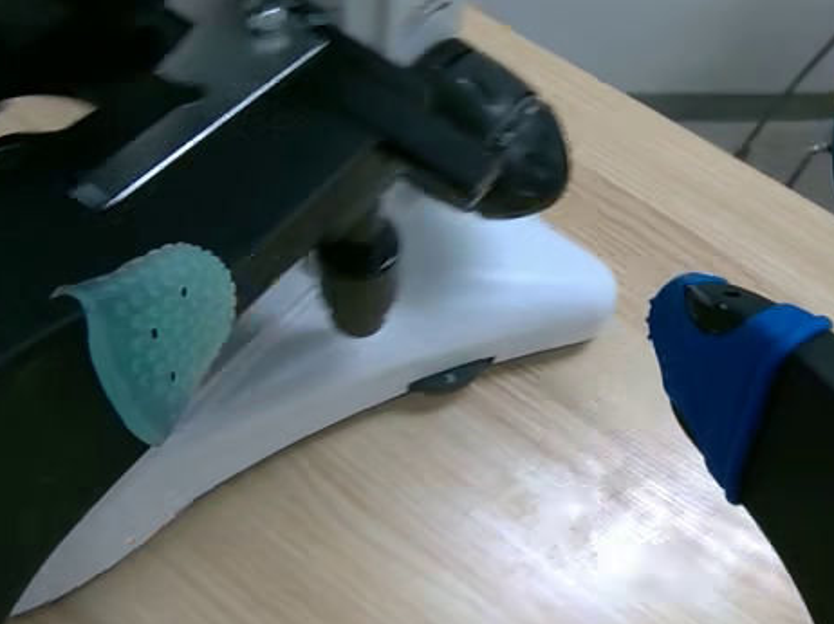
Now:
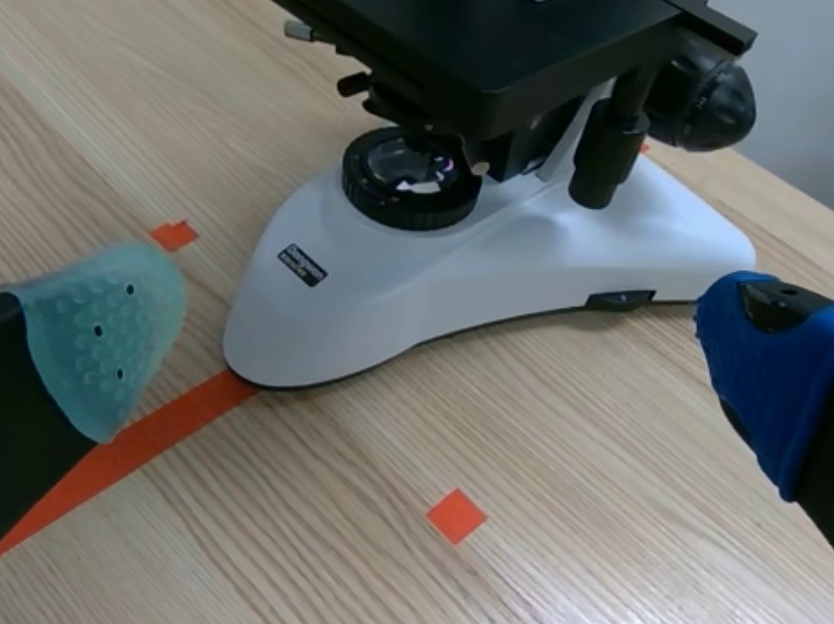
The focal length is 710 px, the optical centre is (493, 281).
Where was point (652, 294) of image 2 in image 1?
[490, 361]
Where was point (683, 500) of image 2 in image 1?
out of view
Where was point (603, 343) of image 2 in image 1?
[437, 428]
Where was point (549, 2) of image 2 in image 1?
[136, 203]
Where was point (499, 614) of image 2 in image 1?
out of view
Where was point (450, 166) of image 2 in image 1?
hidden
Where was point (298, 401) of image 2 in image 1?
[55, 614]
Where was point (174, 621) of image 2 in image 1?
out of view
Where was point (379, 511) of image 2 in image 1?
out of view
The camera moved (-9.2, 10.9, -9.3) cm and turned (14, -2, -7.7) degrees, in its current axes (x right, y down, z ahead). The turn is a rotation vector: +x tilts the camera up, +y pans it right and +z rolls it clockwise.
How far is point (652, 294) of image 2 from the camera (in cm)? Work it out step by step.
Match in image 1: (490, 361)
Lens distortion: small
Corrected for the turn = (490, 361) rotated by (-14, 2, 7.7) degrees = (492, 545)
Shift in y = 545 - 294 = 251 px
Pixels from centre = 545 - 281 = 264 px
Depth = (focal length · move down - pixels from centre · move ahead) / shift = (710 · 10.9 - 264 · (-9.3)) / 251 = (7739 - (-2455.2)) / 251 = 10194.2 / 251 = 40.6 cm
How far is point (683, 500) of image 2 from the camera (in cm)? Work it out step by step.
Match in image 1: out of view, so can't triangulate
Estimated depth ≈ 34.0 cm
